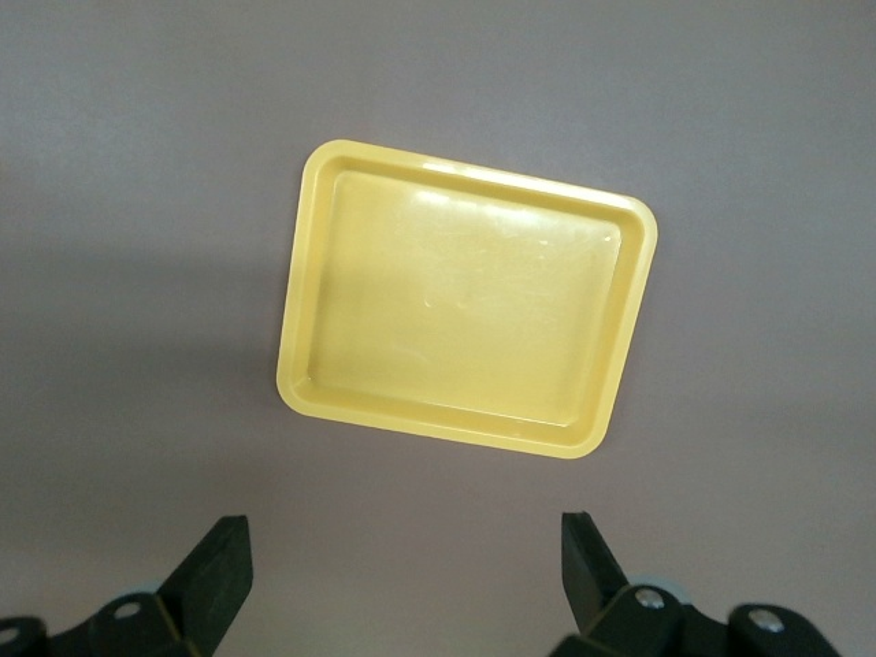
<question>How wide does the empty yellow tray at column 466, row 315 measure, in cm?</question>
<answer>33.6cm</answer>
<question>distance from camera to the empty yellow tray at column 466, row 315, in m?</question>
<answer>0.537m</answer>
